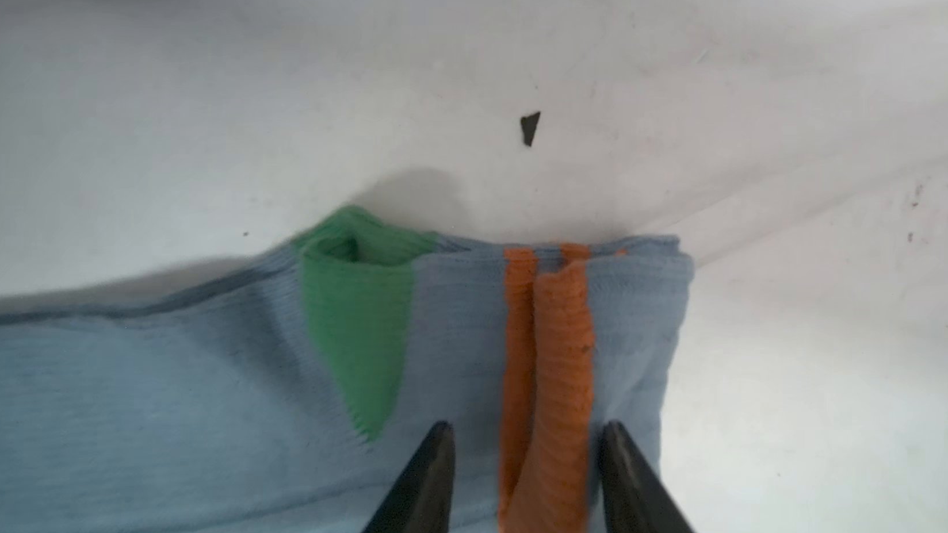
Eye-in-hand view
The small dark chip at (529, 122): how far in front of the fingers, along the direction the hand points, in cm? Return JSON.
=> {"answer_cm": 5.4}
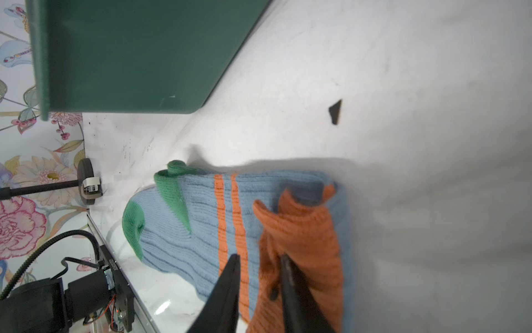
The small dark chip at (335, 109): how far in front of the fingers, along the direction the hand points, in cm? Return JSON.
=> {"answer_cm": 2.0}
